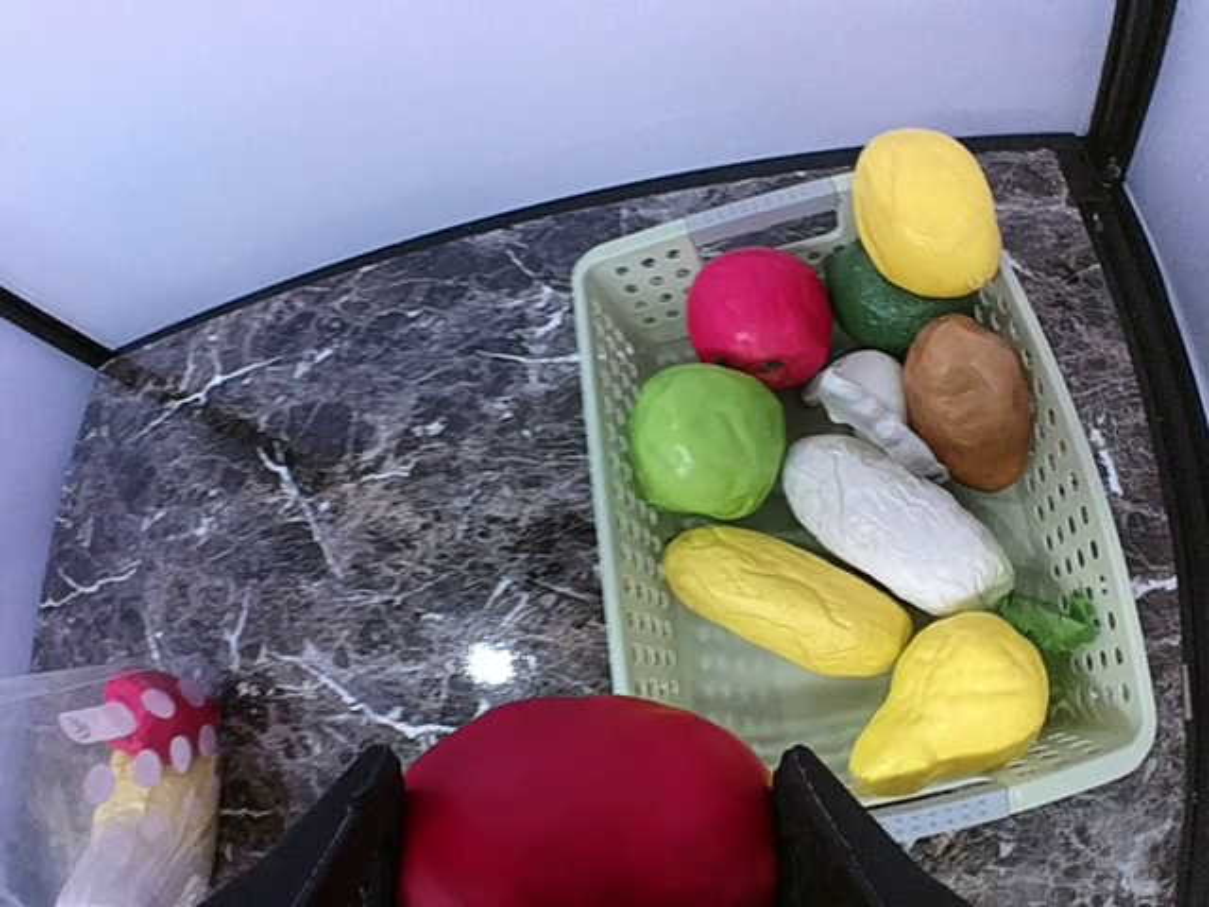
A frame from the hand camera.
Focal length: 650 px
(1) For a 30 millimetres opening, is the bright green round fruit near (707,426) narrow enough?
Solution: no
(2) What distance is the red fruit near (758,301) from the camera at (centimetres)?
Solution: about 29.8 centimetres
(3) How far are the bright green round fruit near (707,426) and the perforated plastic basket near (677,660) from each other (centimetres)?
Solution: about 11.7 centimetres
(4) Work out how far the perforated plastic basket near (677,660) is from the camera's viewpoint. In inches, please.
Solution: about 12.1 inches
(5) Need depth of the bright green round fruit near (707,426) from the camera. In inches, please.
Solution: about 11.1 inches
